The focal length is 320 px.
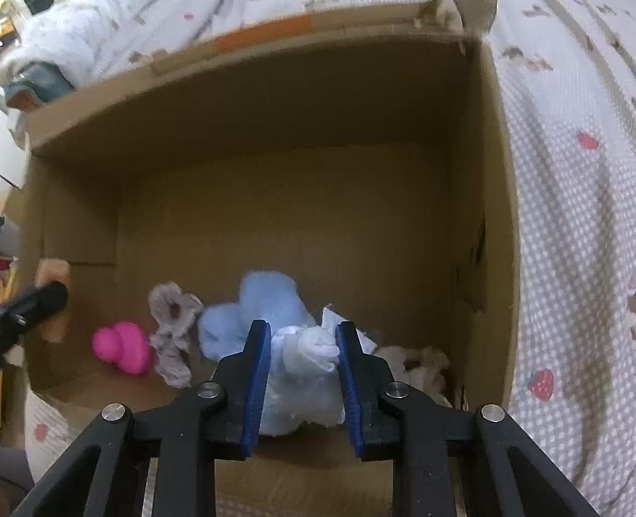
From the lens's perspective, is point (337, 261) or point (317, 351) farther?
point (337, 261)

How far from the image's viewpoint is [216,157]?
21.3cm

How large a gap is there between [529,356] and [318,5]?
1.737 ft

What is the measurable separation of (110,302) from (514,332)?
288 mm

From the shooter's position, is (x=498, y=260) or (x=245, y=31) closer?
(x=498, y=260)

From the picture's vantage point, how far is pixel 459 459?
6.6 cm

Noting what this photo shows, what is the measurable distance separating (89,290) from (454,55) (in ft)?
0.950

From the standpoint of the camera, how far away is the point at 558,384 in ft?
0.487

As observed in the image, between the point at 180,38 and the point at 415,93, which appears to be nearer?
the point at 415,93

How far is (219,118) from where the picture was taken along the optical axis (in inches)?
6.05

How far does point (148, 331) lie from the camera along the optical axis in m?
0.227

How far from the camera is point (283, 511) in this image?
0.320 feet

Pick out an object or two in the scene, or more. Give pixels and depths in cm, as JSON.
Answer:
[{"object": "cream cloth", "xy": [416, 363], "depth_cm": 16.6}, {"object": "pink soft toy", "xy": [121, 348], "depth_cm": 20.8}, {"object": "grey scrunchie", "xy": [172, 327], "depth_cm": 19.6}]

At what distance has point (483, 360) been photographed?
10.8 centimetres

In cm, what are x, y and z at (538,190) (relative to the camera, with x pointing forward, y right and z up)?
(19.1, 16.6, 4.9)

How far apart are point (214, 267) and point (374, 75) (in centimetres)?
16.3

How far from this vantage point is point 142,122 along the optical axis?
0.474ft

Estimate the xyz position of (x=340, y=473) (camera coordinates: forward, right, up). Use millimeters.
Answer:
(124, 12, -101)
